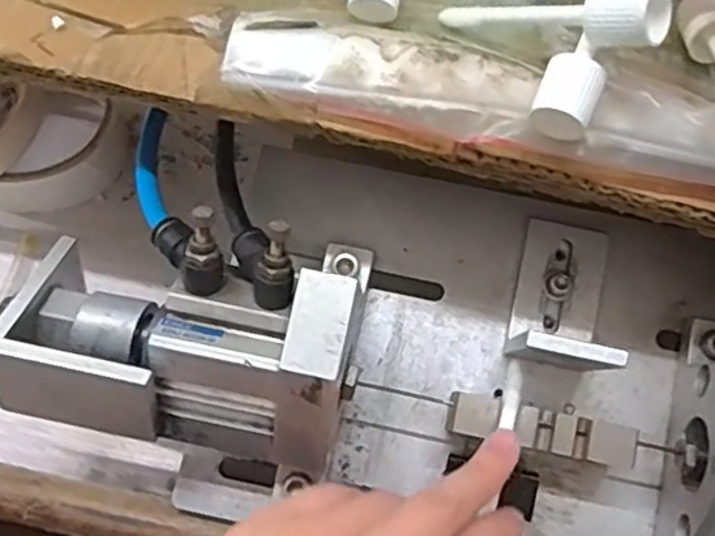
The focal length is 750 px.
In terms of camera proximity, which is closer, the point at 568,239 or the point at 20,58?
the point at 20,58

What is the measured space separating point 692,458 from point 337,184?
7.21 inches

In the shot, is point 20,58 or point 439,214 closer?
point 20,58

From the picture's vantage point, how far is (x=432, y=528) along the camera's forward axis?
0.235 metres

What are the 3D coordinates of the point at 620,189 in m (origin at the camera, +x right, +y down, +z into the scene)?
(0.088, -0.026, 0.246)

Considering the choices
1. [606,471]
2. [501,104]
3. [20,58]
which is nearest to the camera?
[501,104]

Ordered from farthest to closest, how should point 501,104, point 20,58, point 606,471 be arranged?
point 606,471 → point 20,58 → point 501,104

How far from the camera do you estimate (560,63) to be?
229 millimetres

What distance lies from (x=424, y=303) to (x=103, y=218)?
0.612 ft

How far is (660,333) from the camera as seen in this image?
0.319m

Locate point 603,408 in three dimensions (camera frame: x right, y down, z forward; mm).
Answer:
(104, 60, 316)

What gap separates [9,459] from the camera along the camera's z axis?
0.342 meters

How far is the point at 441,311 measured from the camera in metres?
0.326

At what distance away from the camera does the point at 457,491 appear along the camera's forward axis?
252 millimetres

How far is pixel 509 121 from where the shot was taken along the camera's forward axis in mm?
238

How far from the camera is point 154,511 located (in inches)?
12.76

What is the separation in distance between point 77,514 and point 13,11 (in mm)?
204

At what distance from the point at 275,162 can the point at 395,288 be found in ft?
0.261

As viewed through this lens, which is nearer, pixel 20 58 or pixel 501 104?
pixel 501 104

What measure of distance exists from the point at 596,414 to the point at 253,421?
144 millimetres

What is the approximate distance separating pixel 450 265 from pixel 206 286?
10.9 centimetres

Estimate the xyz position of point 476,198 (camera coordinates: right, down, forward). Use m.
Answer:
(0.054, -0.031, 0.334)

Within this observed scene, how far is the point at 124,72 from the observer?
10.67 inches
